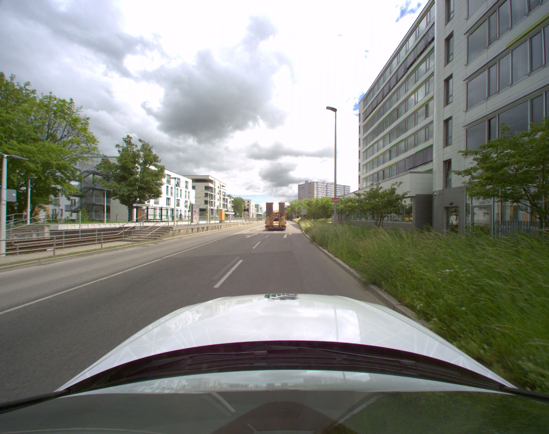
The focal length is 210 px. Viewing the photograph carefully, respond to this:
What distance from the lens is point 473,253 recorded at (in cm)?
335

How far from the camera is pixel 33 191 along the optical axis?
25883 millimetres

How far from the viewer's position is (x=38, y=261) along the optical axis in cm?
704

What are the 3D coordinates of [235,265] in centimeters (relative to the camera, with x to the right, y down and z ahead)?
(-141, 159, 672)

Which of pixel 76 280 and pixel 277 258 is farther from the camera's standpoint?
pixel 277 258

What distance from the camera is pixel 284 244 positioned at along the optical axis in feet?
40.3

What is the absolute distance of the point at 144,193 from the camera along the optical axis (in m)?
30.1

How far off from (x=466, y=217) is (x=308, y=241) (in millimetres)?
11636

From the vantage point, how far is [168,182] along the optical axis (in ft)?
178

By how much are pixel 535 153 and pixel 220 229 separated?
85.1ft

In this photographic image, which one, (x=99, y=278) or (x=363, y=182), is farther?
(x=363, y=182)

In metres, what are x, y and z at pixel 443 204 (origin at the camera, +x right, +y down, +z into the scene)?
(13.44, -0.92, 16.68)

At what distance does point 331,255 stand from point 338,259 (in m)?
0.94

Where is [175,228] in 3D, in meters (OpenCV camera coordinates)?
(-8.33, 0.99, 16.61)

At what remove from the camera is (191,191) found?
2637 inches

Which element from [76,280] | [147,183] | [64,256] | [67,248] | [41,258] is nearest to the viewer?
[76,280]

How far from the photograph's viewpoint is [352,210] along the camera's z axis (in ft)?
75.4

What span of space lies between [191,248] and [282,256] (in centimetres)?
537

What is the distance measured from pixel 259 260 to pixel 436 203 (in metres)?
17.8

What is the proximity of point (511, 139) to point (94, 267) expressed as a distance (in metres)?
12.6

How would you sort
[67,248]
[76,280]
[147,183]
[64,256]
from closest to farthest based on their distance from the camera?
[76,280] < [64,256] < [67,248] < [147,183]

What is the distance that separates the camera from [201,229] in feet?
71.4
